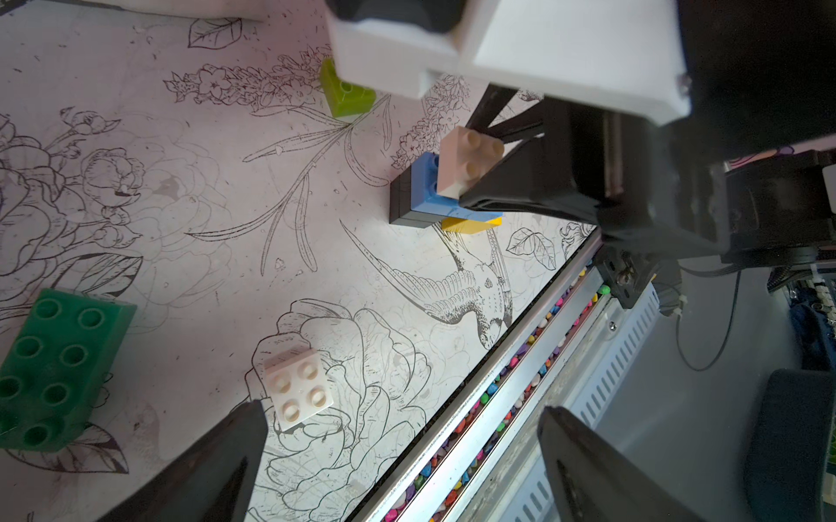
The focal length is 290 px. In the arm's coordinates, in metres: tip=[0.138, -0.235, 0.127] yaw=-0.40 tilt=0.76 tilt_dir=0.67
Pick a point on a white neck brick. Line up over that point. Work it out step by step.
White neck brick: at (471, 157)
Where the gripper would land: (333, 366)
Offset right in the picture ≈ 0.050 m
Offset up in the picture ≈ 0.110 m
Picture right, in the arm's axes = (cos(yaw), sin(yaw)) = (cos(-0.40), sin(-0.40)) = (0.921, -0.389)
Picture up, in the arm's axes = (-sin(yaw), cos(yaw)) = (0.389, 0.921)
Move = offset right × picture right + offset up × picture up = 0.050 × (0.921, -0.389) + 0.110 × (0.389, 0.921) = (0.089, 0.082) m
Goal = tip + move = (0.138, -0.235) + (0.089, 0.082) = (0.227, -0.153) m
Length of the move = √(0.089² + 0.082²) = 0.121 m
Lined up already (within 0.02 m)? 0.121 ≥ 0.02, so no
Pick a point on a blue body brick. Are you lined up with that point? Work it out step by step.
Blue body brick: at (425, 185)
Where the gripper would land: (333, 366)
Offset right in the picture ≈ 0.040 m
Offset up in the picture ≈ 0.106 m
Picture right, in the arm's axes = (cos(yaw), sin(yaw)) = (cos(-0.40), sin(-0.40)) = (0.921, -0.389)
Picture up, in the arm's axes = (-sin(yaw), cos(yaw)) = (0.389, 0.921)
Move = offset right × picture right + offset up × picture up = 0.040 × (0.921, -0.389) + 0.106 × (0.389, 0.921) = (0.078, 0.082) m
Goal = tip + move = (0.138, -0.235) + (0.078, 0.082) = (0.216, -0.153) m
Length of the move = √(0.078² + 0.082²) = 0.113 m
Lined up (within 0.02 m)? 0.113 ≥ 0.02, so no
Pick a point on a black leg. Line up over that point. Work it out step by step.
Black leg: at (401, 203)
Where the gripper would land: (333, 366)
Offset right in the picture ≈ 0.039 m
Offset up in the picture ≈ 0.106 m
Picture right, in the arm's axes = (cos(yaw), sin(yaw)) = (cos(-0.40), sin(-0.40)) = (0.921, -0.389)
Picture up, in the arm's axes = (-sin(yaw), cos(yaw)) = (0.389, 0.921)
Move = offset right × picture right + offset up × picture up = 0.039 × (0.921, -0.389) + 0.106 × (0.389, 0.921) = (0.077, 0.082) m
Goal = tip + move = (0.138, -0.235) + (0.077, 0.082) = (0.215, -0.153) m
Length of the move = √(0.077² + 0.082²) = 0.112 m
Lined up already (within 0.02 m)? 0.112 ≥ 0.02, so no
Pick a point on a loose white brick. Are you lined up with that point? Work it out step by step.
Loose white brick: at (299, 390)
Where the gripper would land: (333, 366)
Offset right in the picture ≈ -0.024 m
Offset up in the picture ≈ -0.008 m
Picture right, in the arm's axes = (cos(yaw), sin(yaw)) = (cos(-0.40), sin(-0.40)) = (0.921, -0.389)
Picture up, in the arm's axes = (-sin(yaw), cos(yaw)) = (0.389, 0.921)
Move = offset right × picture right + offset up × picture up = -0.024 × (0.921, -0.389) + (-0.008) × (0.389, 0.921) = (-0.025, 0.002) m
Goal = tip + move = (0.138, -0.235) + (-0.025, 0.002) = (0.113, -0.233) m
Length of the move = √((-0.025)² + 0.002²) = 0.025 m
Lined up (within 0.02 m)? 0.025 ≥ 0.02, so no
